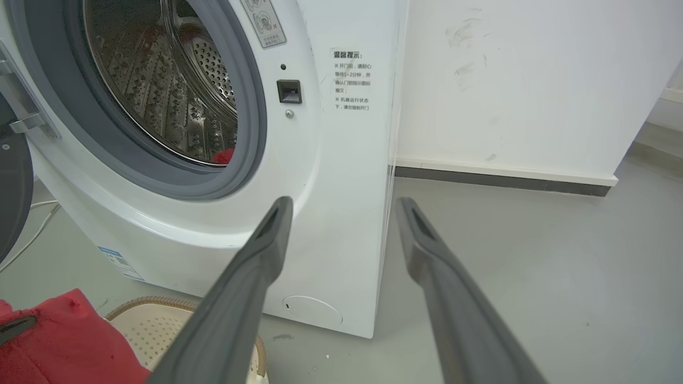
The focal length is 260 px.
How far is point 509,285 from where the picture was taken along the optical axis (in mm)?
603

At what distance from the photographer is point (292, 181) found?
32.4 cm

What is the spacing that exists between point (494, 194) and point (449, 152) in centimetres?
20.5

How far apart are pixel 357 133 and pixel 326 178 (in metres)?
0.066

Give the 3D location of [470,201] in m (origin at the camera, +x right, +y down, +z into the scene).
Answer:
(0.426, 0.042, 0.845)

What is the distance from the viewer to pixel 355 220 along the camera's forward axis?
0.313 m

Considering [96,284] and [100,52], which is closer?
[100,52]

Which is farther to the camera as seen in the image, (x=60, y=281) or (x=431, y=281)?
(x=60, y=281)

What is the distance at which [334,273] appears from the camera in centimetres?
39.2

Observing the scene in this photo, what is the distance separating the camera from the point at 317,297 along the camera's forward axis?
1.474ft

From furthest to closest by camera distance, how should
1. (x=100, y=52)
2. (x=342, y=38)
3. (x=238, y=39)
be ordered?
(x=100, y=52) → (x=238, y=39) → (x=342, y=38)

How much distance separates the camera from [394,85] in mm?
216

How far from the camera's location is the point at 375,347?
0.514m

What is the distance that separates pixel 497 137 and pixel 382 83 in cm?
74.3

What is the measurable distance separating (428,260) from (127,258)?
2.248ft

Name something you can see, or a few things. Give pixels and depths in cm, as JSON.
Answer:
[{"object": "grey warning sticker", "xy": [264, 22], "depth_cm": 22.3}, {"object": "notice", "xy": [349, 80], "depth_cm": 21.7}]

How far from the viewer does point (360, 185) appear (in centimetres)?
28.0

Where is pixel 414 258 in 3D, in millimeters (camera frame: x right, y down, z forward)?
(25, 24, 88)
